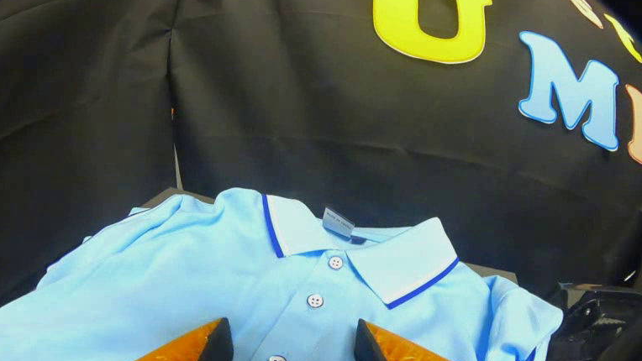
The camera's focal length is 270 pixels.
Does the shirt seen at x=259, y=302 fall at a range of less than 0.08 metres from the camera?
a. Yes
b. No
b. No

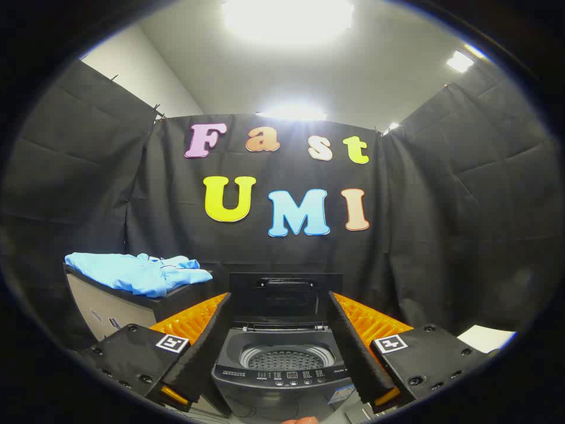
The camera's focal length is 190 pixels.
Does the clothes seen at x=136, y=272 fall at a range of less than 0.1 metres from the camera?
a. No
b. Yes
a. No

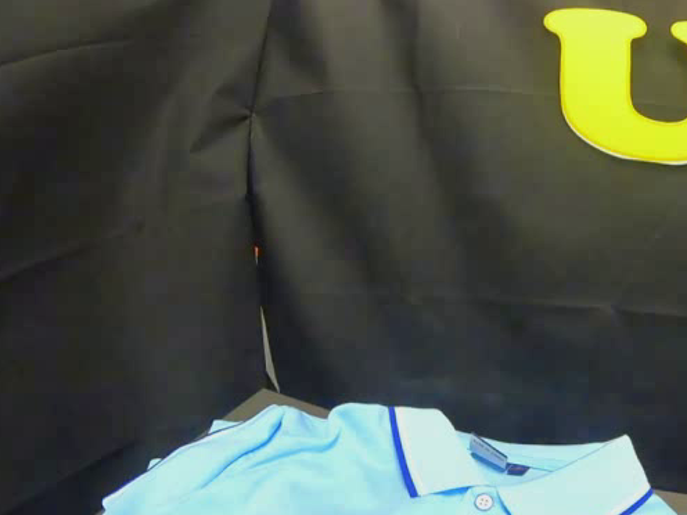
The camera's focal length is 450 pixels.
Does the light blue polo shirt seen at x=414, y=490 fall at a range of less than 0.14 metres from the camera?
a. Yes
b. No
b. No

